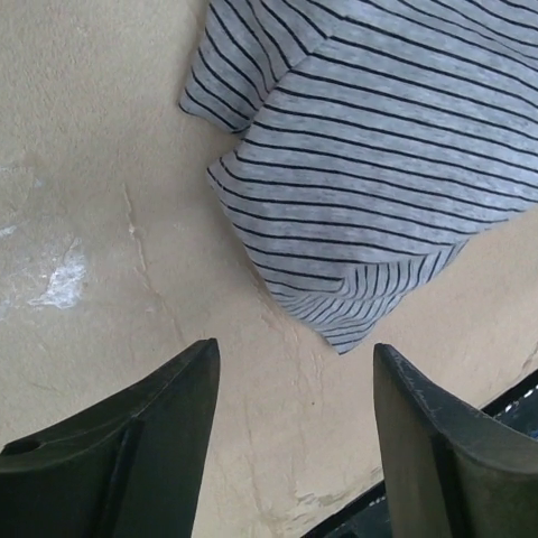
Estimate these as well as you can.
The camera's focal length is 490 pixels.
**Question:** From the tips of the fingers, how far forward along the approach axis is the striped cloth at pixel column 423, row 112? Tell me briefly.
**Answer:** 72 millimetres in the pointing direction.

**Question:** Lateral shift needed to align the end effector with the striped cloth at pixel column 423, row 112? Reply in plain English.
**Answer:** For the striped cloth at pixel column 423, row 112: 43 millimetres to the right.

